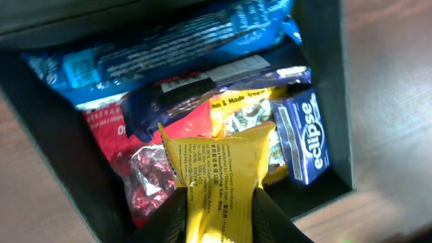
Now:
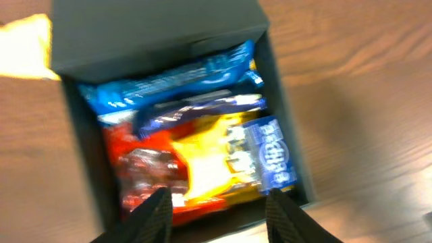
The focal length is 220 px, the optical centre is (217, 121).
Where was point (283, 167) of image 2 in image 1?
[320, 152]
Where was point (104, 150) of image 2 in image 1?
[93, 144]
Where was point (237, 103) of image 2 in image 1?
[277, 77]
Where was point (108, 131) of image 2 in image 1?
[93, 117]
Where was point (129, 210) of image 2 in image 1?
[140, 210]
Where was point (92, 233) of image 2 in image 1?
hidden
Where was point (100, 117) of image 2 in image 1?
[77, 105]
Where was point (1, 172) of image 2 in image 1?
out of view
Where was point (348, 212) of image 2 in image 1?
[362, 171]
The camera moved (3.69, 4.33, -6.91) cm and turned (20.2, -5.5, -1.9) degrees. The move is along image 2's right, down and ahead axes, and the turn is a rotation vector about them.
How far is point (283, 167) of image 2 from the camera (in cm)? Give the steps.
Match in image 1: (320, 152)
Lens distortion: small
Corrected for the turn = (320, 152) rotated by (-20.2, 5.5, 1.9) degrees = (360, 248)
Parallax in y = 248 − 167 = 81 px
Pixels from centre = 248 − 121 = 127 px
Depth = (focal length × move down − pixels from centre × move ahead) ÷ parallax = (220 × 4.33 − 127 × (-6.91)) ÷ 81 = (952.6 − (-877.57)) ÷ 81 = 1830.17 ÷ 81 = 22.6 cm
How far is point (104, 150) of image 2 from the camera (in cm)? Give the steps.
Match in image 1: (93, 144)
Lens distortion: small
Corrected for the turn = (93, 144) rotated by (-20.2, 5.5, 1.9) degrees = (107, 221)
Parallax in y = 221 − 150 = 71 px
Pixels from centre = 221 − 121 = 100 px
Depth = (focal length × move down − pixels from centre × move ahead) ÷ parallax = (220 × 4.33 − 100 × (-6.91)) ÷ 71 = (952.6 − (-691)) ÷ 71 = 1643.6 ÷ 71 = 23.1 cm
